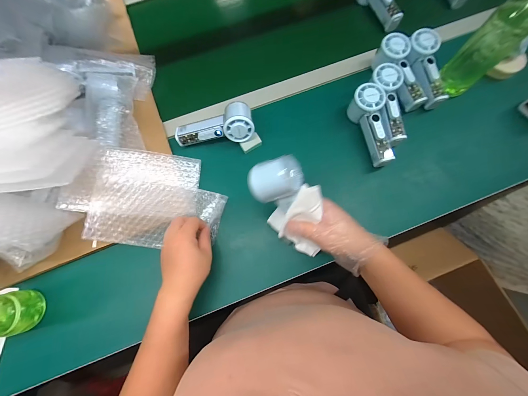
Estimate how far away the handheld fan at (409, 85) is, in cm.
47.2
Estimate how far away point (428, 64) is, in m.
0.45
